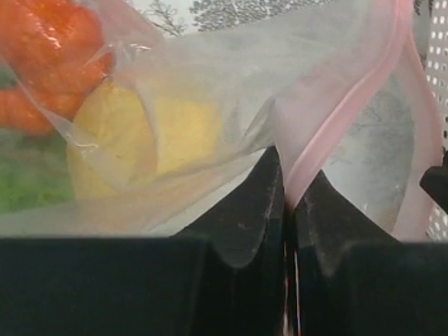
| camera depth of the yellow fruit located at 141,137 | 29.1 centimeters. |
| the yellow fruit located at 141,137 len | 8.9 centimeters. |
